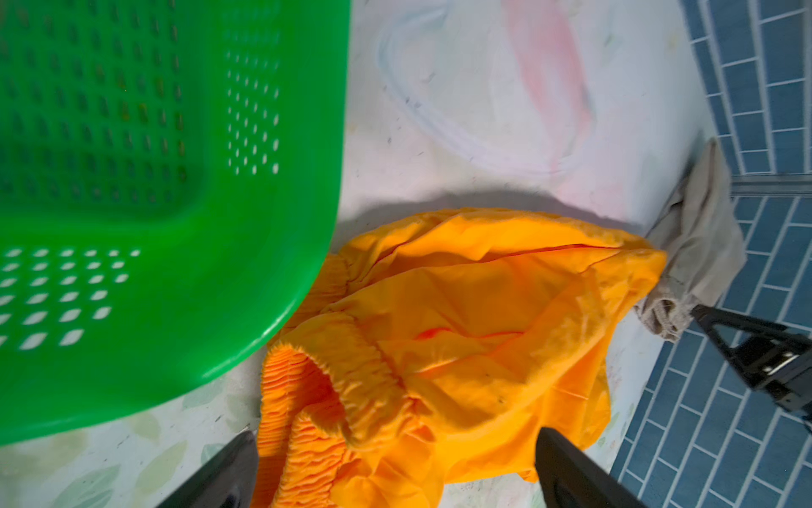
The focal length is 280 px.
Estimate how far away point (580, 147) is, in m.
0.321
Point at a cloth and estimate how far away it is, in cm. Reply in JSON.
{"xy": [438, 350], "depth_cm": 17.2}
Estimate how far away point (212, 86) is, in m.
0.139
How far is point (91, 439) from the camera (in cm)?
15.5
